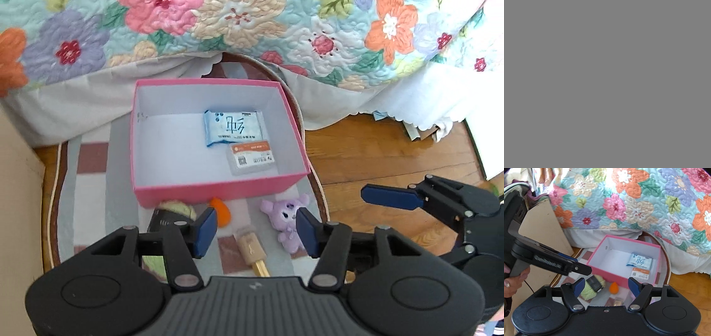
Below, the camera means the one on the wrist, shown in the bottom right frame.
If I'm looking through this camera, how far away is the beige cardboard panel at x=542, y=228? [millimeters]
364 mm
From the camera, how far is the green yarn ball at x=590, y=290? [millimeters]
359 mm
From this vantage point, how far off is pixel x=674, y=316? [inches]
1.6 in
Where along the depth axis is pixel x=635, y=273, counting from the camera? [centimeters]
40.7 cm
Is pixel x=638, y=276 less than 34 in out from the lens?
Yep
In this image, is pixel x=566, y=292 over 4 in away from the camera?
Nope
